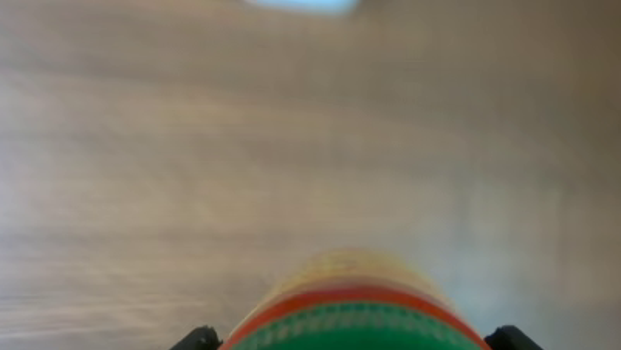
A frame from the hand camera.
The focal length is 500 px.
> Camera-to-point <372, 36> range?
~14.8 in
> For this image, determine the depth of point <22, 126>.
~11.9 in
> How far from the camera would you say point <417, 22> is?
~15.3 in
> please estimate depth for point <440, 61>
~15.3 in
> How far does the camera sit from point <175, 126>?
~12.8 in
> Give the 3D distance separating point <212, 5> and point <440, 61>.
~6.9 in
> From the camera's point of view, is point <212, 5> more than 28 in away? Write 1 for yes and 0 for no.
0
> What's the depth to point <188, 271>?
~12.4 in
